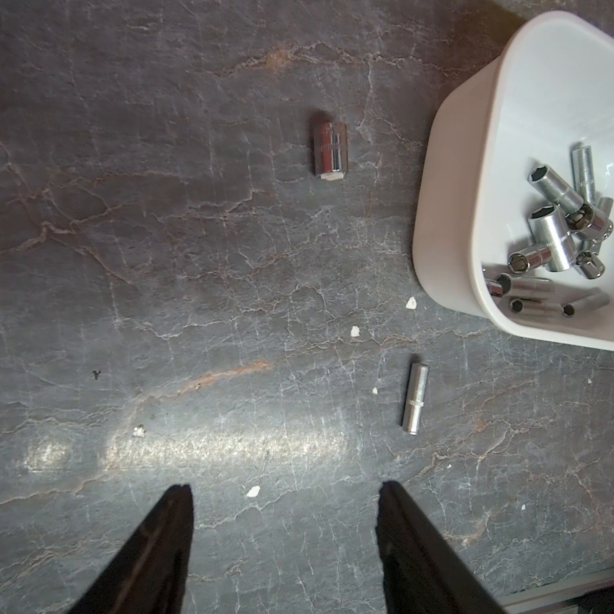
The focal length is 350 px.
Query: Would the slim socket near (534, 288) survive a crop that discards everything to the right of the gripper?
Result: No.
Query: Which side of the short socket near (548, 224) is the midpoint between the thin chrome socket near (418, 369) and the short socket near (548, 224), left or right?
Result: Left.
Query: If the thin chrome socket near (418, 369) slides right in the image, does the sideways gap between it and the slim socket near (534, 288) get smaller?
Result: Yes.
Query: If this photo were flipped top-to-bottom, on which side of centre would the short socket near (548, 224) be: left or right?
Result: Right.
